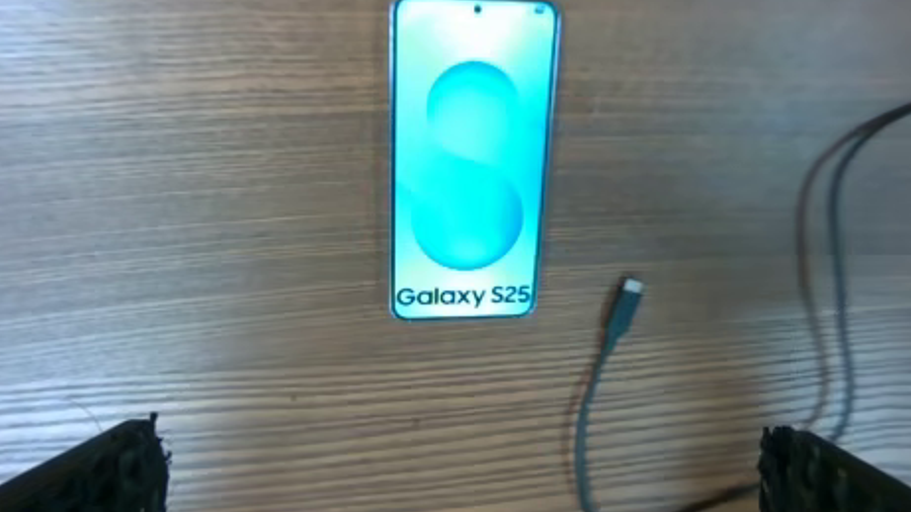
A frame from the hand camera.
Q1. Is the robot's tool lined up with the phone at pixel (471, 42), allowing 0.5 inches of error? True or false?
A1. False.

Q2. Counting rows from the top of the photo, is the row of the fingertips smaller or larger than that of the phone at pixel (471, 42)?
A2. Larger.

